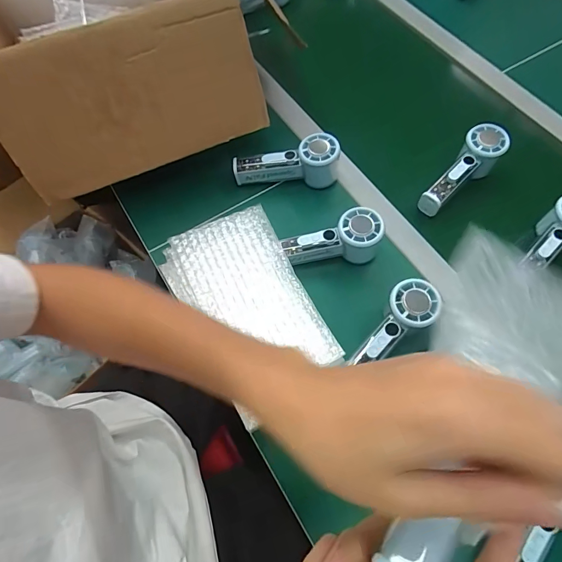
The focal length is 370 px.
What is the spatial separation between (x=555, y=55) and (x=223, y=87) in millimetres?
635

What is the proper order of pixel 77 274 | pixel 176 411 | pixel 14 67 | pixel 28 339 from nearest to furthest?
1. pixel 77 274
2. pixel 14 67
3. pixel 176 411
4. pixel 28 339

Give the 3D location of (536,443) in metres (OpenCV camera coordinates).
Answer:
(0.095, 0.061, 0.139)

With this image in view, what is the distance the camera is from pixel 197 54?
446 mm

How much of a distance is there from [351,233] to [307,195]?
5.54 inches

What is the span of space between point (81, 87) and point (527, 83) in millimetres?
744

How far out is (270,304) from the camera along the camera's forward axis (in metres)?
0.434

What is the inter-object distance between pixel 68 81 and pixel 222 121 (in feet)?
0.571

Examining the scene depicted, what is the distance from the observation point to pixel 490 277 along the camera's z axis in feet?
0.931

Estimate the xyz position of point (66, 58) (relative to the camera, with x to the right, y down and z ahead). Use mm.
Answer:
(-218, -227, 378)

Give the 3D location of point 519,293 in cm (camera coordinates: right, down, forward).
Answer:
(17.8, 0.9, 27.7)

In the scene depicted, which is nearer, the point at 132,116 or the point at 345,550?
the point at 345,550

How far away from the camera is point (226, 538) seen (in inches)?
19.28

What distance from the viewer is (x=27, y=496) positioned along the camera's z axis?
25.8 cm

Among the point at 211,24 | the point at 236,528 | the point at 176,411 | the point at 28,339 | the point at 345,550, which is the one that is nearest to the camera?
the point at 345,550

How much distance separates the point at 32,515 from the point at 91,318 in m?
0.138

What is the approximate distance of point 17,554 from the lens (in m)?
0.229

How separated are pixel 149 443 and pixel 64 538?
0.608 feet

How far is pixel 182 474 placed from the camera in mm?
450

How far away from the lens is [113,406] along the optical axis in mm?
483

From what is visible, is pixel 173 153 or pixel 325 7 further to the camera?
pixel 325 7

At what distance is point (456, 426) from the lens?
0.145 meters

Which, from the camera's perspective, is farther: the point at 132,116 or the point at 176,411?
the point at 176,411
